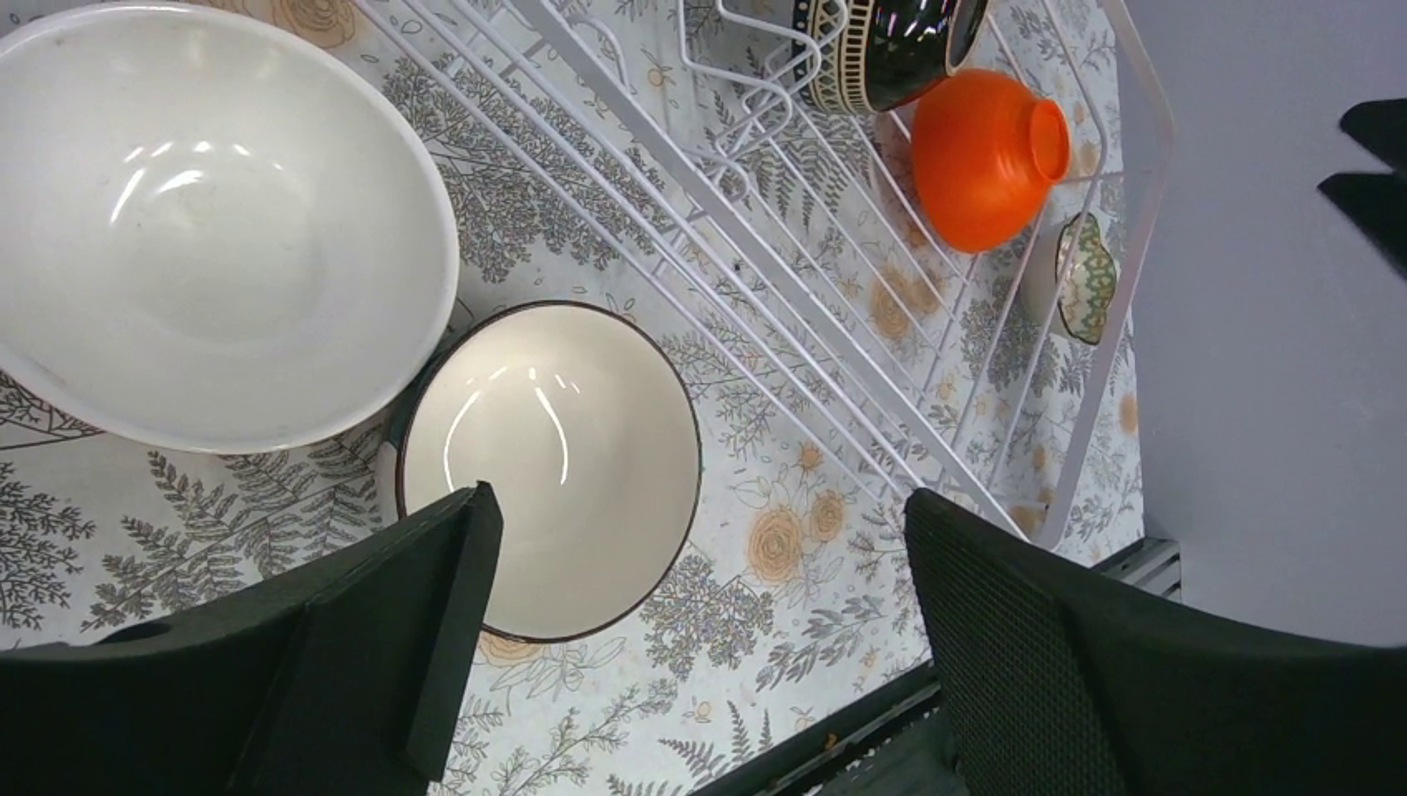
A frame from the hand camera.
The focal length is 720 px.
the orange bowl located at (989, 131) depth value	39.9 centimetres
measured depth of the white bowl located at (550, 415)	29.7 centimetres
object width the orange bowl located at (989, 131)	9.0 centimetres
the small patterned bowl located at (1087, 291) distance to camera	57.8 centimetres
